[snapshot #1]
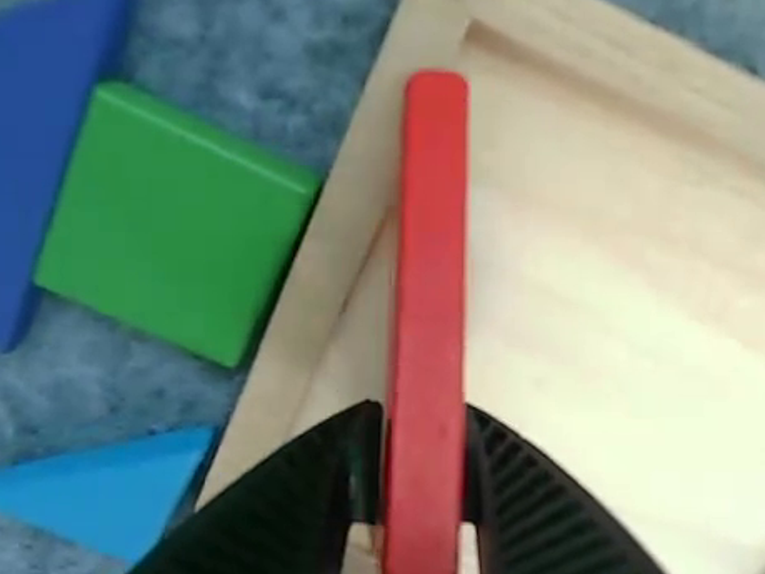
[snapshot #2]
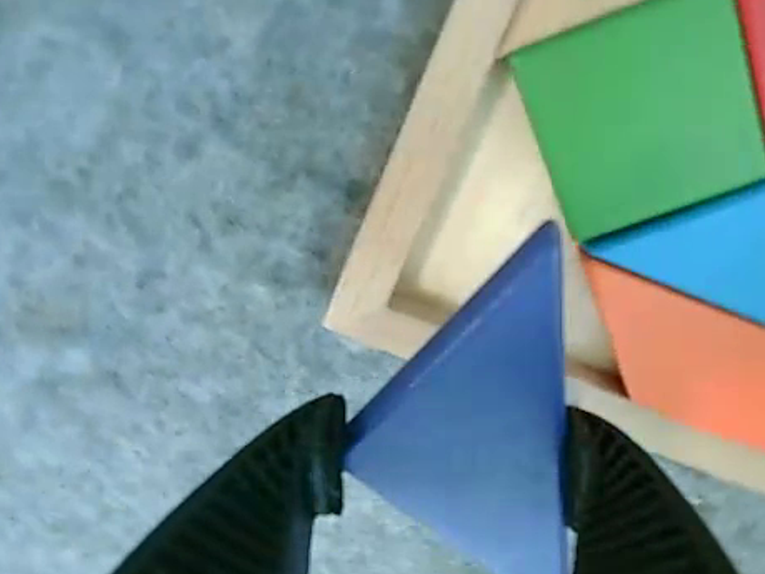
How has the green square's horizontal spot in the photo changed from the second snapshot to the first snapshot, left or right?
Left.
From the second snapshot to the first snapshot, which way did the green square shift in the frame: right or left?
Left.
